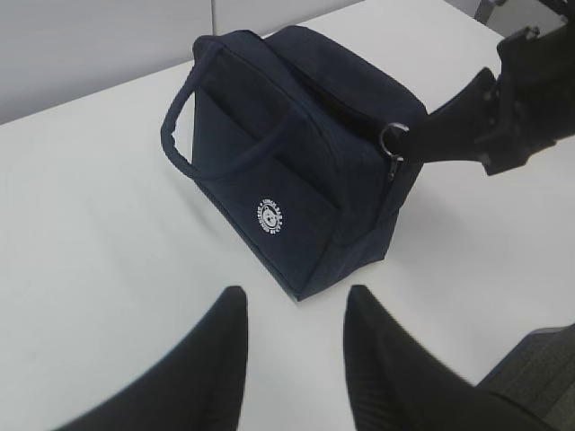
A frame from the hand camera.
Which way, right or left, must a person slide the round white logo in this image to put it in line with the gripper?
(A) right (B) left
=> (A) right
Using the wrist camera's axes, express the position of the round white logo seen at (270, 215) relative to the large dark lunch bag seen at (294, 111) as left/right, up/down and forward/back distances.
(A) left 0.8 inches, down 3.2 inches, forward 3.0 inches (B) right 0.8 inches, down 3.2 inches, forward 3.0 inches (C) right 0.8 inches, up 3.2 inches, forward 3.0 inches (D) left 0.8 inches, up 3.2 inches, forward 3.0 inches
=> (A) left 0.8 inches, down 3.2 inches, forward 3.0 inches
